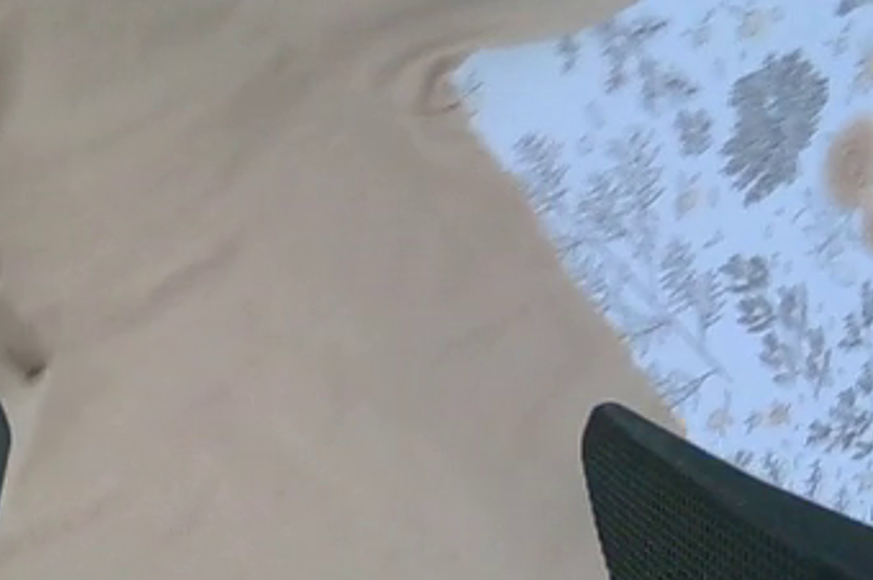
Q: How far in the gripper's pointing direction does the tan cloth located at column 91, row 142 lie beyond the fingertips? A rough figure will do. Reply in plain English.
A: Along where the gripper points, the separation between its tips and the tan cloth is 5 in.
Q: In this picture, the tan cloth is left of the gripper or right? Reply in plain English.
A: To center on the tan cloth, the arm must translate left.
